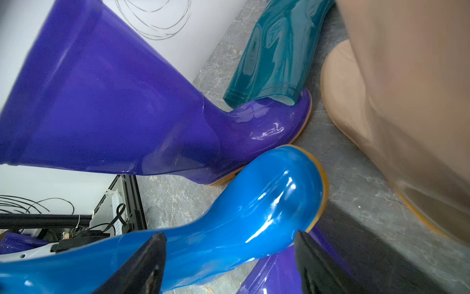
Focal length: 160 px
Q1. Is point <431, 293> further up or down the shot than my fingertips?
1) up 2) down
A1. 2

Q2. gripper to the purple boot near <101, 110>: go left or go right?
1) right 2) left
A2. 2

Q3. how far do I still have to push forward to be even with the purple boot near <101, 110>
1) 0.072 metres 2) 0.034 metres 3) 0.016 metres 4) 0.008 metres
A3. 1

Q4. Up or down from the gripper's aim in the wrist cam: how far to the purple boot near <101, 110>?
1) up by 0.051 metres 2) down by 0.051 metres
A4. 1

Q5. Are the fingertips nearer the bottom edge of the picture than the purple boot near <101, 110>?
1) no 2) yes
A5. 2

